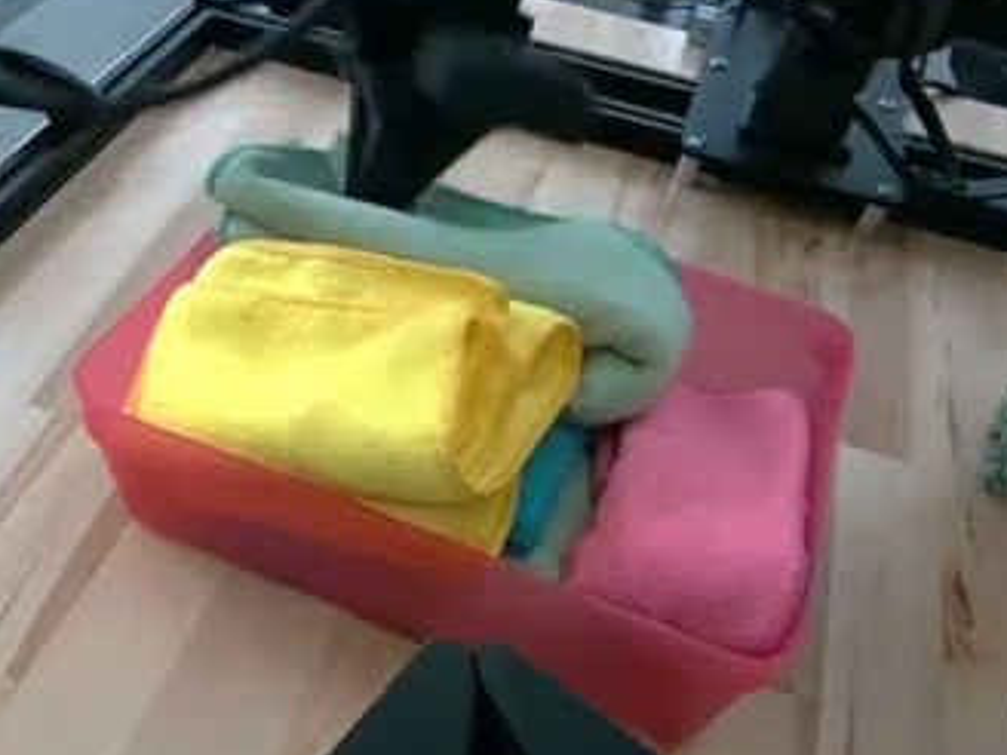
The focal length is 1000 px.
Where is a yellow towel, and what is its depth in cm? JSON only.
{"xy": [357, 366], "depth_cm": 32.1}
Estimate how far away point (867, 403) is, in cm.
46.4
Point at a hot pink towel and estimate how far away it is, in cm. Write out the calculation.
Pixel: (689, 553)
Opposite edges: (611, 464), (805, 540)
Span in pixels = sqrt((805 - 611)^2 + (540 - 464)^2) = 208 px
Physical span ≈ 6.9 cm
Depth = focal length * physical span / span in pixels = 1000 * 6.9 / 208 = 33.2 cm
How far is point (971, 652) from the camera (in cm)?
37.8
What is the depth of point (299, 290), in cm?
34.8
